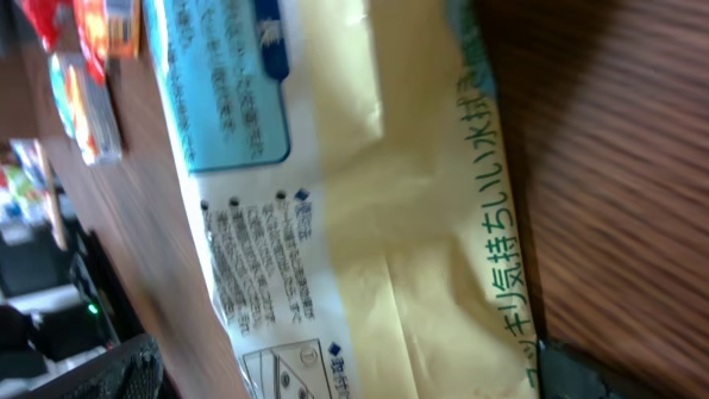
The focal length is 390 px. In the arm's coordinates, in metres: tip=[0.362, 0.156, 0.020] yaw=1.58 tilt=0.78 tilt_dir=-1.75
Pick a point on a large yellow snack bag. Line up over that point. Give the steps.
Large yellow snack bag: pixel (395, 331)
Where the gripper would land: (345, 355)
Error right in the image ≈ 0.009 m
Error up in the image ≈ 0.007 m
Image right, in the arm's axes = (cos(yaw), sin(yaw)) = (cos(1.58), sin(1.58)) = (-0.009, 1.000)
Image up, in the arm's axes = (-sin(yaw), cos(yaw)) = (-1.000, -0.009)
Move = error right × image right + error up × image up = 0.009 × (-0.009, 1.000) + 0.007 × (-1.000, -0.009) = (-0.007, 0.009) m
Target = tip + move = (0.362, 0.156) + (-0.007, 0.009) = (0.355, 0.165) m
Distance to move = √((-0.007)² + 0.009²) = 0.011 m
Already lined up (within 0.02 m)? 0.011 < 0.02, so yes
